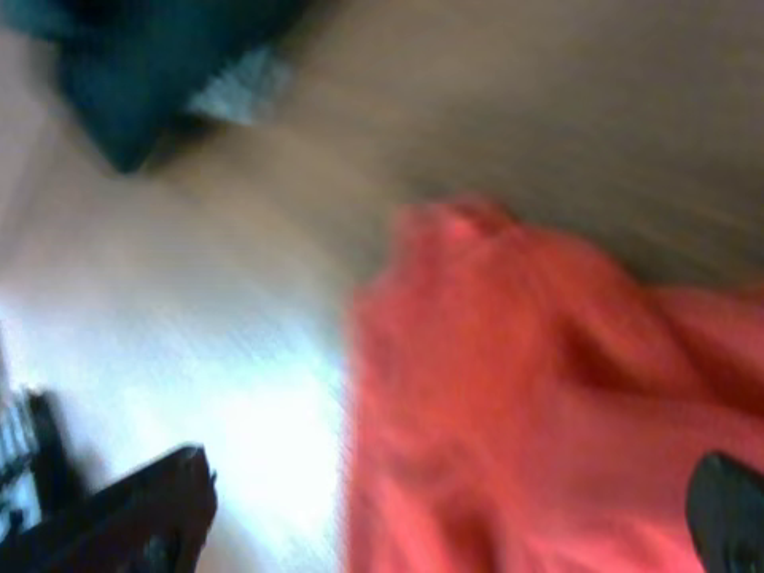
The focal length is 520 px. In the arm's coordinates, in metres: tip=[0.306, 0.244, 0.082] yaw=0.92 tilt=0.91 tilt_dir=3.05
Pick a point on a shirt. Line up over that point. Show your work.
Shirt: pixel (584, 366)
Spot straight below the gripper: (579, 465)
Offset right in the image ≈ 0.001 m
Offset up in the image ≈ 0.028 m
Image right, in the arm's axes = (cos(yaw), sin(yaw)) = (cos(0.92), sin(0.92)) = (0.606, 0.796)
Image up, in the arm's axes = (-sin(yaw), cos(yaw)) = (-0.796, 0.606)
Move = offset right · image right + offset up · image up = 0.001 · (0.606, 0.796) + 0.028 · (-0.796, 0.606) = (-0.022, 0.018) m
Goal = tip + move = (0.306, 0.244) + (-0.022, 0.018) = (0.284, 0.262) m
Distance to move = √((-0.022)² + 0.018²) = 0.028 m
Lined up before the move (within 0.02 m)? 0.028 ≥ 0.02, so no
